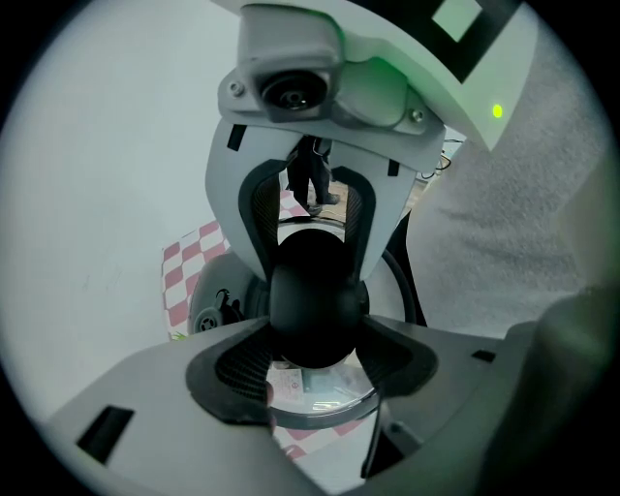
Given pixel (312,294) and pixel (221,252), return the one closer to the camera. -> Pixel (312,294).
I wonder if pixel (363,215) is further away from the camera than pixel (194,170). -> No.
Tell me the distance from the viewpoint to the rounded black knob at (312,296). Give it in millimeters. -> 86 millimeters.
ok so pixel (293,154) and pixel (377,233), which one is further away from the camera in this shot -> Pixel (377,233).
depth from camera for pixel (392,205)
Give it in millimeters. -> 86 millimeters.
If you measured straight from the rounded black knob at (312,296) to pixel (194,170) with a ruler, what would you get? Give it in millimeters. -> 779 millimeters.
